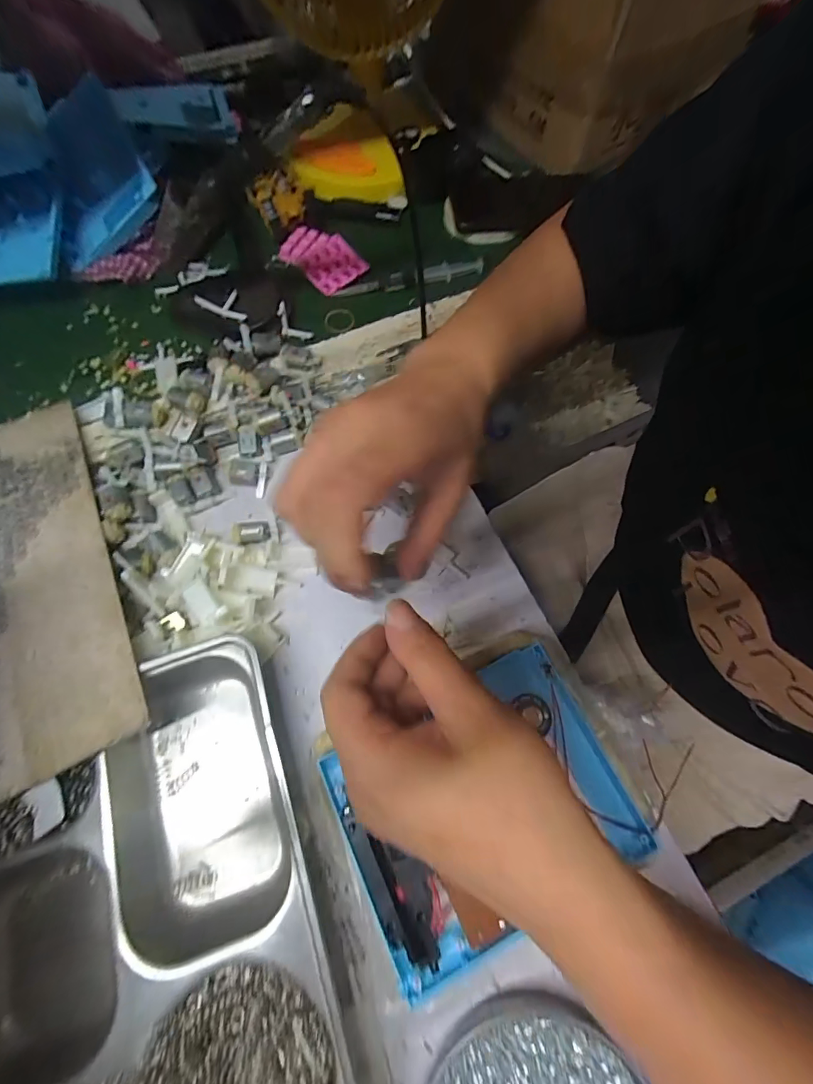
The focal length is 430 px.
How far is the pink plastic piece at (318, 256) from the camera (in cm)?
45.7
